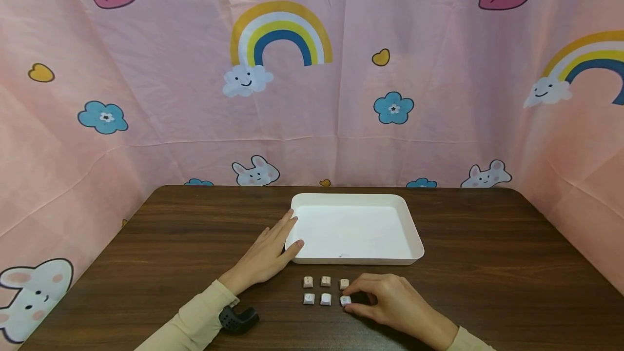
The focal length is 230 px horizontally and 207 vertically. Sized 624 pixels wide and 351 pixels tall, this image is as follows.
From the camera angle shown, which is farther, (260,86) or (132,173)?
(132,173)

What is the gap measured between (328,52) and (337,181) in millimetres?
350

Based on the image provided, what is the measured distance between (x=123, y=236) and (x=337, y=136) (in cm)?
54.0

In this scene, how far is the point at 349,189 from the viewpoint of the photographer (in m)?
0.638

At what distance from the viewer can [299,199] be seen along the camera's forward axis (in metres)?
0.552

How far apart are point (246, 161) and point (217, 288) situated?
1.099 feet

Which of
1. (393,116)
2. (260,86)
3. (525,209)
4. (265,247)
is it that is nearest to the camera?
(265,247)

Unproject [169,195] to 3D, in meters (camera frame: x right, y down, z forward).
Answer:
(-0.406, 0.061, 0.629)

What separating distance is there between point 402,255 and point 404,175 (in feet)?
0.823

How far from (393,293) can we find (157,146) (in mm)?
625

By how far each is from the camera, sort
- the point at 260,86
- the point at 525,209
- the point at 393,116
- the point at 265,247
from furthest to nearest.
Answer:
the point at 525,209 → the point at 393,116 → the point at 260,86 → the point at 265,247

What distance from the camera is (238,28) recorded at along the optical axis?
0.403 m

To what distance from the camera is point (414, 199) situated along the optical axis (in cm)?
60.6

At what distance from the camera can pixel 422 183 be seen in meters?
0.651

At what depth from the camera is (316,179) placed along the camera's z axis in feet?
2.116

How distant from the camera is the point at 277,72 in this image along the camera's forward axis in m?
0.457

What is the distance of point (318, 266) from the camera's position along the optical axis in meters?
0.445

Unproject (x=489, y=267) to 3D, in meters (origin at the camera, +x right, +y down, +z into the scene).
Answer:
(0.335, 0.205, 0.466)

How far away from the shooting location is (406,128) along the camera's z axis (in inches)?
21.17

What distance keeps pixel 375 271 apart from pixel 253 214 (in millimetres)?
314

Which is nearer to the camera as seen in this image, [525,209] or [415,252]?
[415,252]

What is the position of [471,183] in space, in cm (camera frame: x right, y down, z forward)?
(41.7, 2.9, 65.1)

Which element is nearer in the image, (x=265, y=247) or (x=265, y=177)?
(x=265, y=247)
